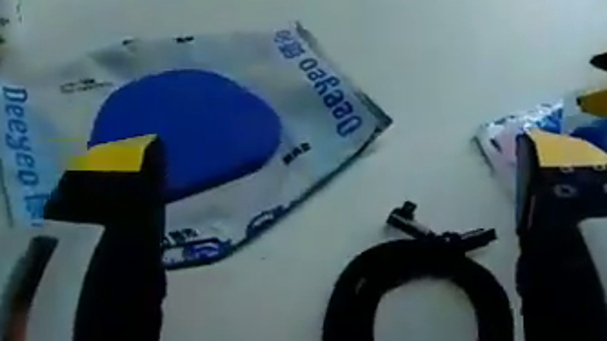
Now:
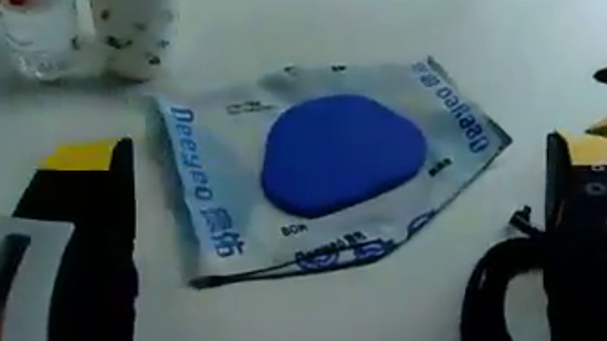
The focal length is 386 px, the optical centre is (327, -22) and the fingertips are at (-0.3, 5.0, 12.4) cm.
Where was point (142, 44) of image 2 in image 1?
out of view
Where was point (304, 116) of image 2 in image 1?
[138, 94]
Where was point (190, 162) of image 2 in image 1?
[18, 144]
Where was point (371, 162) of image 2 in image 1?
[211, 146]
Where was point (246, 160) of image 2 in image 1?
[74, 142]
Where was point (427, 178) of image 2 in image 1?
[281, 166]
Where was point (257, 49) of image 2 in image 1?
[108, 23]
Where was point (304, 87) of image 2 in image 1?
[143, 62]
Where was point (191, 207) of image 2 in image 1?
[11, 192]
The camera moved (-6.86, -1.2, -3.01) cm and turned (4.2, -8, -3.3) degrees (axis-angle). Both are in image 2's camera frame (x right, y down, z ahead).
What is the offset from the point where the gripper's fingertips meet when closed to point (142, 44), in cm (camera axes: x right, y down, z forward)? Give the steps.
Match in image 1: out of view, so can't triangulate
Depth ≈ 20.6 cm
Right of the camera ≈ -10.9 cm
Down from the camera ≈ 3.9 cm
Offset = (right, down, depth) - fingertips = (-10.9, 3.9, 20.6) - (-0.3, 5.0, 12.4) = (-10.6, -1.1, 8.2) cm
If I closed now, would that point be between the fingertips? no
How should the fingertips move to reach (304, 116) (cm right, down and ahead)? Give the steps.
Match in image 1: (138, 94)
Lens distortion: too large to triangulate
Depth ≈ 22.7 cm
Right of the camera ≈ -1.4 cm
Down from the camera ≈ 8.5 cm
Offset = (right, down, depth) - fingertips = (-1.4, 8.5, 22.7) - (-0.3, 5.0, 12.4) = (-1.1, 3.5, 10.3) cm
If I closed now, would that point be between the fingertips? no
